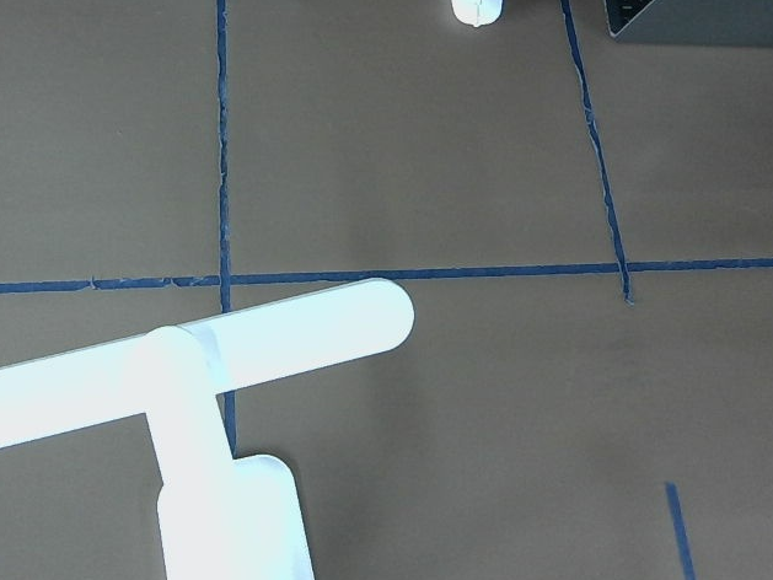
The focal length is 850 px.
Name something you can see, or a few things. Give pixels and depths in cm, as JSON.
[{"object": "white desk lamp", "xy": [232, 533], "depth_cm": 42.0}]
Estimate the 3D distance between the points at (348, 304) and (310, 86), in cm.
48.2
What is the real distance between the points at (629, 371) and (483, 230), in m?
0.192
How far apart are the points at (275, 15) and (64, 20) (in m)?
0.238
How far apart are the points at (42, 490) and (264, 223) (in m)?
0.322
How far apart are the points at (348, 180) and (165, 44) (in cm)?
25.6
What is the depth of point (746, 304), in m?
0.849
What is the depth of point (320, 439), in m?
0.781
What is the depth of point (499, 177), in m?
0.892
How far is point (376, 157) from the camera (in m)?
0.898
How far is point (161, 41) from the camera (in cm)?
94.9
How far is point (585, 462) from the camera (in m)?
0.780
